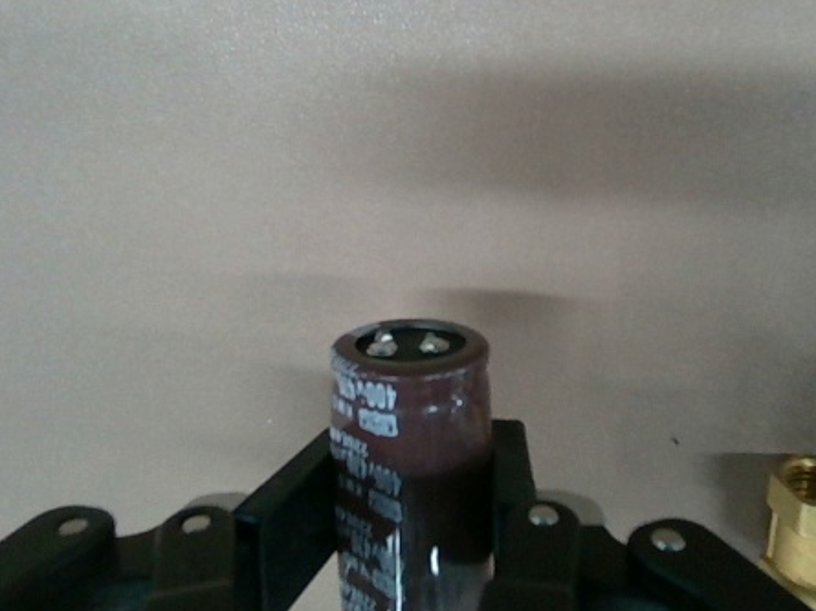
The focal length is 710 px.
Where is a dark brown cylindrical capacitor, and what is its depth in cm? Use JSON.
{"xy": [411, 393], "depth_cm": 12.1}
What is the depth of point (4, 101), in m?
0.184
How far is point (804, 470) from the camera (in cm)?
17.5
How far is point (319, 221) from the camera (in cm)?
18.2
